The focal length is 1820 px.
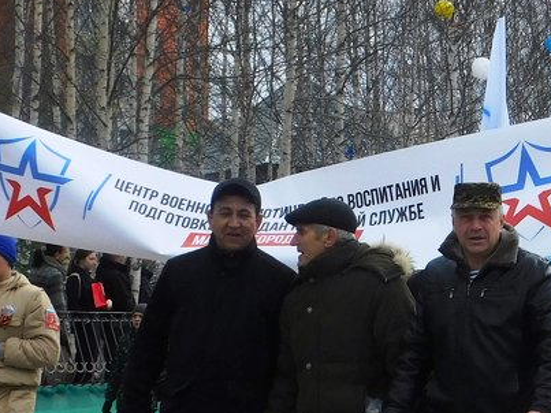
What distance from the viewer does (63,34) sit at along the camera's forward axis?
23046 millimetres

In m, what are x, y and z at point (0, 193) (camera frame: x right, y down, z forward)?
(-1.55, -0.07, 10.44)

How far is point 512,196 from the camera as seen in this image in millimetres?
10978

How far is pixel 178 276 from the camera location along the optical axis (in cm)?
748

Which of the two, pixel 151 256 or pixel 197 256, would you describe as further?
pixel 151 256

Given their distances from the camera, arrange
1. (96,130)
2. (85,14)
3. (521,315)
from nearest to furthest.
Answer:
(521,315), (96,130), (85,14)

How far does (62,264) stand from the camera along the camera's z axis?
1577cm

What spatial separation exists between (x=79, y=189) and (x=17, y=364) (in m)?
2.17

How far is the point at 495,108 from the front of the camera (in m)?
12.3

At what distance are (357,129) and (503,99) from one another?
18896 millimetres

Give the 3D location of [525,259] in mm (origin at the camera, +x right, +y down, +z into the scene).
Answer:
(966, 202, 6999)

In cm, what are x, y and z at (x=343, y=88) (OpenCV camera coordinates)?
(110, -191, 2949)

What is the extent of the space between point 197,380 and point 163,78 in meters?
19.2

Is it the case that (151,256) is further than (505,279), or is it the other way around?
(151,256)

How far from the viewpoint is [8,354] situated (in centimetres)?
865

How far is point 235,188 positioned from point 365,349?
87 centimetres

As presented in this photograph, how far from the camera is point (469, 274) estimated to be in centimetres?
696

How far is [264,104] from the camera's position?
28.5 m

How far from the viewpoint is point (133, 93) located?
2620 cm

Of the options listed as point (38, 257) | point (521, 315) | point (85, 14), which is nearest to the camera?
point (521, 315)

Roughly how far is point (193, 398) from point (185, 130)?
20.4 meters

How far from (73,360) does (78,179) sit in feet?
17.2

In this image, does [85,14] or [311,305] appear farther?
[85,14]
